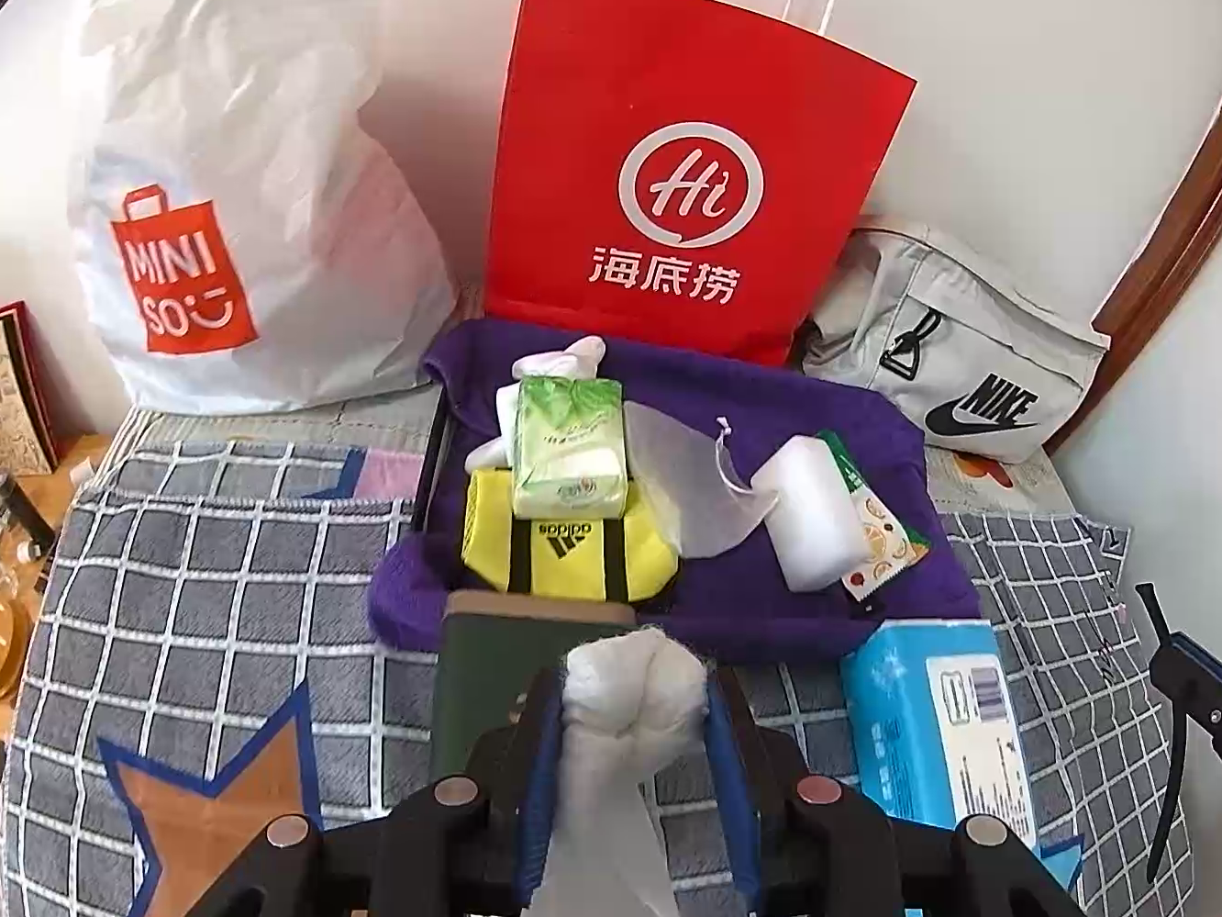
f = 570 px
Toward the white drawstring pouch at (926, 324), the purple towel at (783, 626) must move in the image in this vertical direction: up.
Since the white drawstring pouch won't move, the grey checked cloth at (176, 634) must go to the right in the image to meet it.
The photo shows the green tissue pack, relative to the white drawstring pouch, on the left.
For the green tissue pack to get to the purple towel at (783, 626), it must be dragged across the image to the right.
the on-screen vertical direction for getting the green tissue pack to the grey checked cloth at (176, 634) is down
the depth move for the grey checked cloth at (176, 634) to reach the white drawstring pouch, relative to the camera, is farther
